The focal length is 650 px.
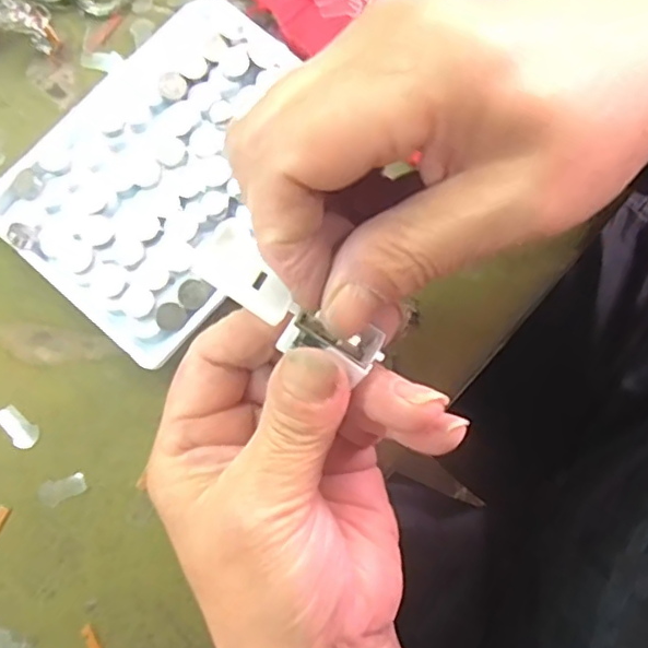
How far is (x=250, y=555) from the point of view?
173mm

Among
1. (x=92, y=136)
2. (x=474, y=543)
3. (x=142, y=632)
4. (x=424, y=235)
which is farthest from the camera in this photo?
(x=474, y=543)

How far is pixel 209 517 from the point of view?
0.18 metres

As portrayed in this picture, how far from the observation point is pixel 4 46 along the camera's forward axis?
0.924 feet

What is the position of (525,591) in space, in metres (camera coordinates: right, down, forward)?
(0.106, 0.141, 0.333)

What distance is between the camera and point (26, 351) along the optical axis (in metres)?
0.25

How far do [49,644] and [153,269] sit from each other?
0.14 m

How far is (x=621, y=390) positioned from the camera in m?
0.37

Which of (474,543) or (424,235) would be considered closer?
(424,235)

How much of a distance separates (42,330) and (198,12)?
143 millimetres

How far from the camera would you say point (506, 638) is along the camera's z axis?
322 millimetres

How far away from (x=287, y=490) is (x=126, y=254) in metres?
0.12

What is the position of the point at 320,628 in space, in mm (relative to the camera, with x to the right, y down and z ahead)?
(-1, 86, 179)

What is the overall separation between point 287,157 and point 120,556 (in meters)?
0.16

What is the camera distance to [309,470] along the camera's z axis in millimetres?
174

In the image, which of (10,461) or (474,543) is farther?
(474,543)

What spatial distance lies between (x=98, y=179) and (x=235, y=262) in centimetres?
11.0

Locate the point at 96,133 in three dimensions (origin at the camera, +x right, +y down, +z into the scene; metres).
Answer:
(-0.089, -0.074, 0.260)

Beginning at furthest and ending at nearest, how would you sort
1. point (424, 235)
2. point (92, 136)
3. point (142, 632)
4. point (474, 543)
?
point (474, 543), point (92, 136), point (142, 632), point (424, 235)

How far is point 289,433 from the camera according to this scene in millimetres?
172

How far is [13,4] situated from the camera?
271mm

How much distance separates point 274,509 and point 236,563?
0.063ft

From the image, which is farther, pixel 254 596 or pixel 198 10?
pixel 198 10
